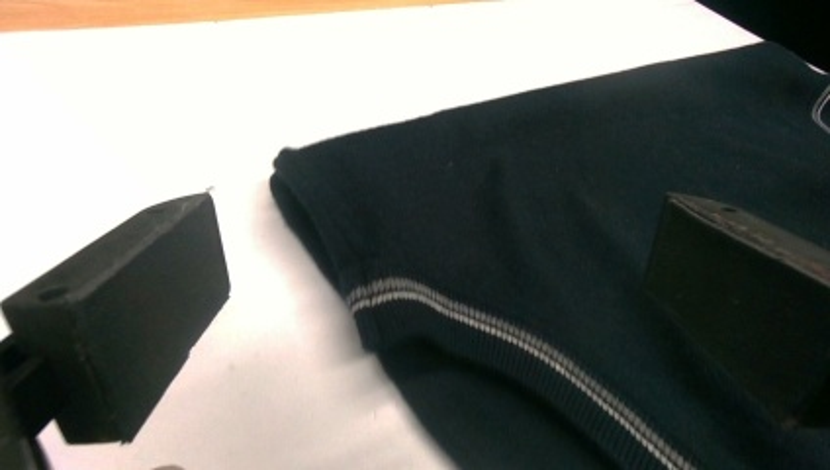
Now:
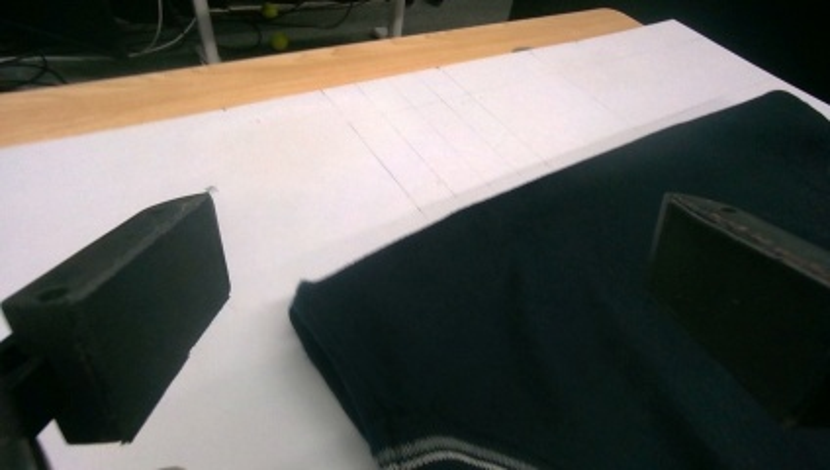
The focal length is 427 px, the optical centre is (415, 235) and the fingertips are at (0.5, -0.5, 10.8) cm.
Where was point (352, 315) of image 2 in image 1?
[331, 177]
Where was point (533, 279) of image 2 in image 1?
[514, 174]
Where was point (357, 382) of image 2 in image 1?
[333, 232]
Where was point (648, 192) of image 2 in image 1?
[633, 119]
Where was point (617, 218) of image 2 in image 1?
[601, 134]
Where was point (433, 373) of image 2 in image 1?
[408, 232]
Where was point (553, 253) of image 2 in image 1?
[535, 156]
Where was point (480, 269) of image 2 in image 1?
[462, 159]
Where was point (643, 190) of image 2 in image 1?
[627, 116]
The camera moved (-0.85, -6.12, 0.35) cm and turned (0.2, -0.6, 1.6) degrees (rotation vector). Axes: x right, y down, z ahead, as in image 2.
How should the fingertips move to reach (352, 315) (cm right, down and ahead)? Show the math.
Match in image 1: (331, 177)
Lens distortion: small
Corrected for the turn = (331, 177) rotated by (-0.2, 0.6, -1.6) degrees = (334, 181)
Parallax in y = 181 − 315 = -134 px
Pixels from centre = 181 − 235 = -54 px
Depth = (focal length × move down − pixels from centre × move ahead) / parallax = (427 × (-6.12) − (-54) × 0.35) / (-134) = (-2613.24 − (-18.9)) / (-134) = -2594.34 / (-134) = 19.4 cm
Right of the camera = (x − centre x) × depth / focal length = (352 − 415) × 19.4 / 427 = -2.9 cm
Down from the camera = (y − centre y) × depth / focal length = (315 − 235) × 19.4 / 427 = 3.6 cm
Offset = (right, down, depth) − fingertips = (-2.9, 3.6, 19.4) − (0.5, -0.5, 10.8) = (-3.4, 4.1, 8.6) cm
Between the fingers? no
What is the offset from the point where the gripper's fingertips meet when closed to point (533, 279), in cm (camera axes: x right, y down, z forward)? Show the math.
Match in image 1: (514, 174)
Lens distortion: small
Corrected for the turn = (514, 174) rotated by (-0.2, 0.6, -1.6) degrees = (517, 173)
Parallax in y = 173 − 279 = -106 px
Pixels from centre = 173 − 235 = -62 px
Depth = (focal length × move down − pixels from centre × move ahead) / parallax = (427 × (-6.12) − (-62) × 0.35) / (-106) = (-2613.24 − (-21.7)) / (-106) = -2591.54 / (-106) = 24.4 cm
Right of the camera = (x − centre x) × depth / focal length = (533 − 415) × 24.4 / 427 = 6.7 cm
Down from the camera = (y − centre y) × depth / focal length = (279 − 235) × 24.4 / 427 = 2.5 cm
Offset = (right, down, depth) − fingertips = (6.7, 2.5, 24.4) − (0.5, -0.5, 10.8) = (6.2, 3.0, 13.6) cm
Between the fingers? no
